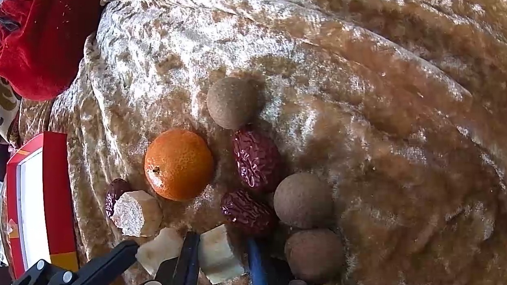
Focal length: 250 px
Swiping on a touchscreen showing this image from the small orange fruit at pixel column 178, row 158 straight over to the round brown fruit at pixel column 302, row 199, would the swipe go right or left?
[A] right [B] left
[A]
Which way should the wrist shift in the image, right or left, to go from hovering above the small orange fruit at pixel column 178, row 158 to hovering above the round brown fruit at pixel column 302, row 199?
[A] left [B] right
[B]
